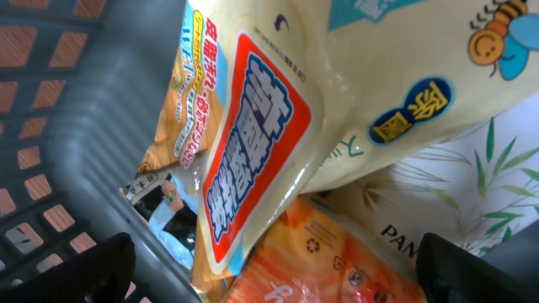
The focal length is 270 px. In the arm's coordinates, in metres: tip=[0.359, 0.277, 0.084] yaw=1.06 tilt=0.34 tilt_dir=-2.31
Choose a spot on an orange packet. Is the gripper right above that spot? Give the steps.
Orange packet: at (328, 261)
Spot straight below the gripper: (269, 244)
Error right in the picture ≈ 0.020 m
Error up in the picture ≈ -0.003 m
Picture right, in the arm's axes = (cos(yaw), sin(yaw)) = (cos(1.06), sin(1.06)) = (0.489, 0.872)
Picture up, in the arm's axes = (-sin(yaw), cos(yaw)) = (-0.872, 0.489)
Move = error right * picture right + error up * picture up = 0.020 * (0.489, 0.872) + (-0.003) * (-0.872, 0.489) = (0.012, 0.016) m
Goal = tip + move = (0.359, 0.277) + (0.012, 0.016) = (0.371, 0.293) m
Distance to move = sqrt(0.012^2 + 0.016^2) = 0.02000 m
Lined up (within 0.02 m)? 0.02000 >= 0.02, so no
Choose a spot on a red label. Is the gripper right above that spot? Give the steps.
Red label: at (262, 160)
Spot straight below the gripper: (269, 244)
Error right in the picture ≈ -0.004 m
Error up in the picture ≈ 0.032 m
Picture right, in the arm's axes = (cos(yaw), sin(yaw)) = (cos(1.06), sin(1.06)) = (0.489, 0.872)
Picture up, in the arm's axes = (-sin(yaw), cos(yaw)) = (-0.872, 0.489)
Move = error right * picture right + error up * picture up = -0.004 * (0.489, 0.872) + 0.032 * (-0.872, 0.489) = (-0.030, 0.012) m
Goal = tip + move = (0.359, 0.277) + (-0.030, 0.012) = (0.329, 0.289) m
Distance to move = sqrt((-0.030)^2 + 0.012^2) = 0.032 m
Lined up (within 0.02 m)? 0.032 >= 0.02, so no
